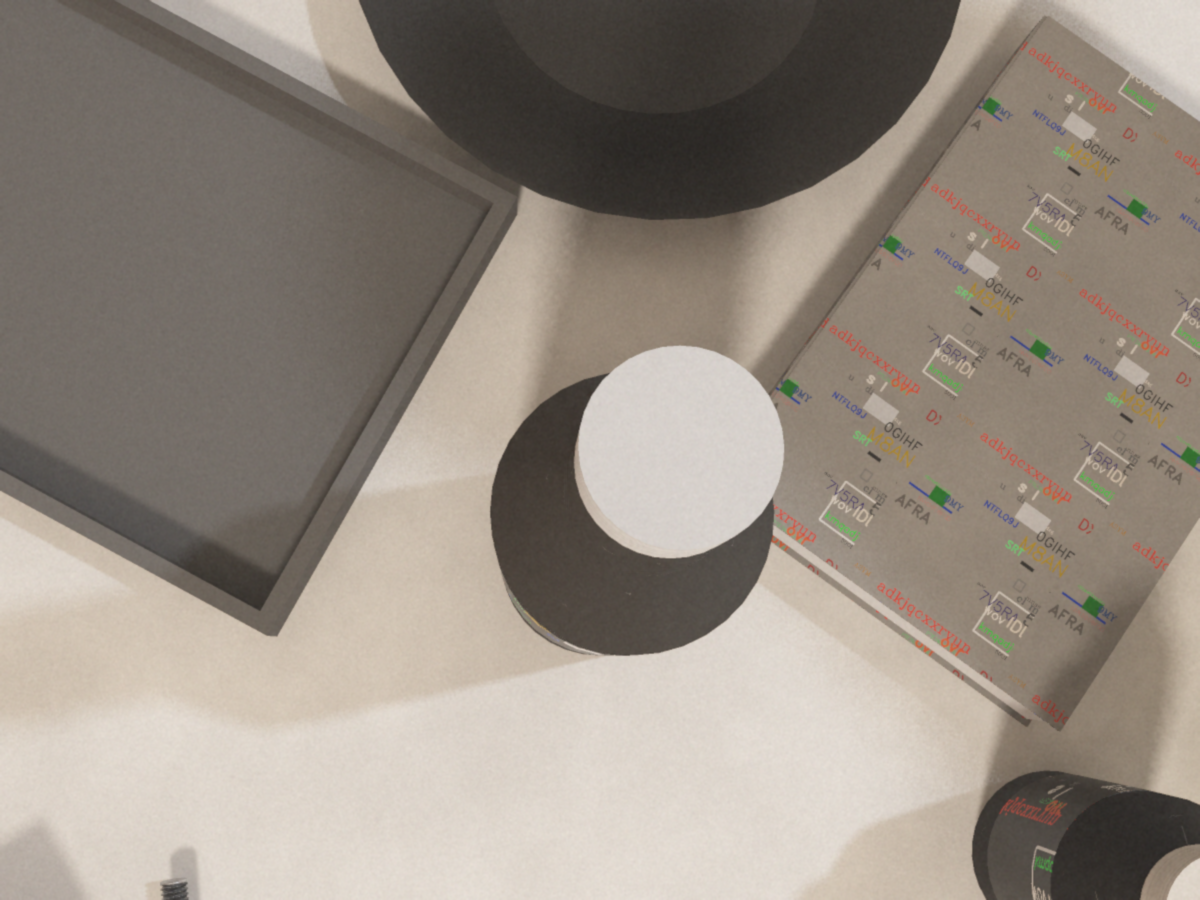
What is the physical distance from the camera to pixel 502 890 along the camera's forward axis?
41.8 centimetres

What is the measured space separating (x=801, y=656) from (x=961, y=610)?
0.052m

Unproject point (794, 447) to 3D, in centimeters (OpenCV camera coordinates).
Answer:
(5.7, -0.1, 41.3)

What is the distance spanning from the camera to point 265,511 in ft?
1.401

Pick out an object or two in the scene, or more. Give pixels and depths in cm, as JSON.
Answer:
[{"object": "book", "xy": [1013, 386], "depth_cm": 41.9}]

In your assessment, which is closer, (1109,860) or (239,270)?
(1109,860)

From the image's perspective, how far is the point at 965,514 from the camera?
1.355 feet

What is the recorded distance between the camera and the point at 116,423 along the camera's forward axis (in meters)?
0.428

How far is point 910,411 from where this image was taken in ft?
1.367

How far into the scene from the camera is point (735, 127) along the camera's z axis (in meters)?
0.447

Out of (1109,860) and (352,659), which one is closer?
(1109,860)

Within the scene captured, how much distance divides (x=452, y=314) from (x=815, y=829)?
19.0 centimetres

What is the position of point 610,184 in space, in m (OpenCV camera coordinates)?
(0.003, -0.081, 0.430)

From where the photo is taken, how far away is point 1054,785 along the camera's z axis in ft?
1.315

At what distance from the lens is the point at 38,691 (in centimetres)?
41.9

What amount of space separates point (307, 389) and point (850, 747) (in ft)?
0.651

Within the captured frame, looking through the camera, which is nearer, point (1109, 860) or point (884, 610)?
point (1109, 860)

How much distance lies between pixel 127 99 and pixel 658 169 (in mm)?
168
